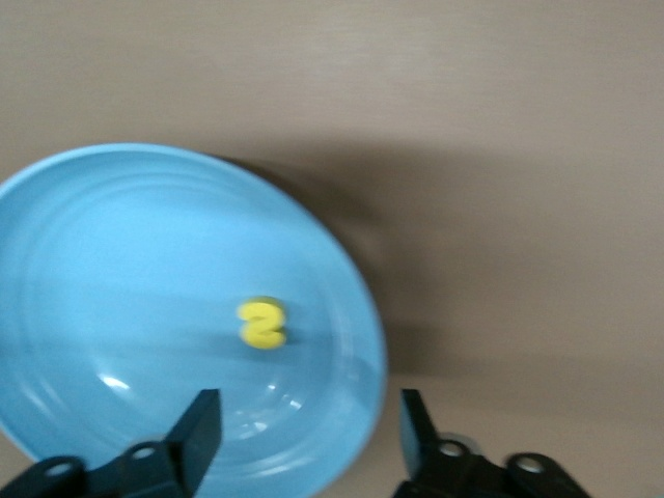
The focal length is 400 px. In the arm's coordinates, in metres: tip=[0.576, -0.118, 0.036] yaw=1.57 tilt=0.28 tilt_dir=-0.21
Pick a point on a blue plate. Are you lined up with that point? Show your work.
Blue plate: pixel (114, 259)
Where the gripper would land: (317, 361)
Gap right in the image ≈ -0.091 m
Gap up in the image ≈ 0.051 m
Image right, in the arm's axes = (cos(yaw), sin(yaw)) = (cos(1.57), sin(1.57)) = (0.001, 1.000)
Image up, in the arm's axes = (-sin(yaw), cos(yaw)) = (-1.000, 0.001)
Move = gap right × image right + gap up × image up = -0.091 × (0.001, 1.000) + 0.051 × (-1.000, 0.001) = (-0.051, -0.091) m
New position = tip + move = (0.576, -0.118) + (-0.051, -0.091) = (0.525, -0.209) m
Length of the move = √((-0.051)² + (-0.091)²) = 0.104 m
Lined up (within 0.02 m)? 0.104 ≥ 0.02, so no
